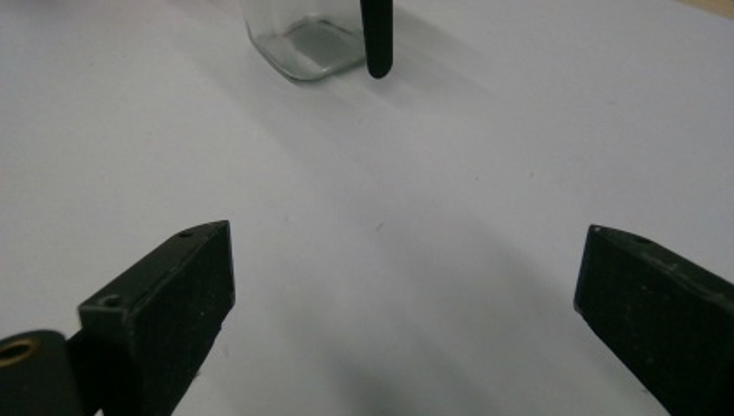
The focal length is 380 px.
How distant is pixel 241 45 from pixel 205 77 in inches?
1.48

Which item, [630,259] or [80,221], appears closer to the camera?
[630,259]

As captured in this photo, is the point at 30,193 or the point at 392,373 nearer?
the point at 392,373

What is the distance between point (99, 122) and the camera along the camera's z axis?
205 millimetres

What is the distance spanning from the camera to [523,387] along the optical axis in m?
0.13

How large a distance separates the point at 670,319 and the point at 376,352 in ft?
0.30

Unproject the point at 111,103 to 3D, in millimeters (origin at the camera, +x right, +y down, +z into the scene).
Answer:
(-145, -60, 213)

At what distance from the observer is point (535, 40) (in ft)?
0.81

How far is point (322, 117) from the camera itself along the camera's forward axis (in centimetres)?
20.9

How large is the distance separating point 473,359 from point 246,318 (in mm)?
86

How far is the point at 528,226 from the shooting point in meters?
0.17

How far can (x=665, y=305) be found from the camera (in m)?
0.07

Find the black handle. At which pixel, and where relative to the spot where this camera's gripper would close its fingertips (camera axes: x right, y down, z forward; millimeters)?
(374, 40), offset (-5, -93, 83)

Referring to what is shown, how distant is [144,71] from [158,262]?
0.21 metres

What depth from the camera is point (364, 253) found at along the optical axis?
0.16 m

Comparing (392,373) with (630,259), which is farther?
(392,373)

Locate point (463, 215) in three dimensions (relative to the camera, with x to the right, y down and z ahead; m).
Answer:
(0.043, 0.004, 0.169)

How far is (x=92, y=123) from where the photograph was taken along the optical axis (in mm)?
204
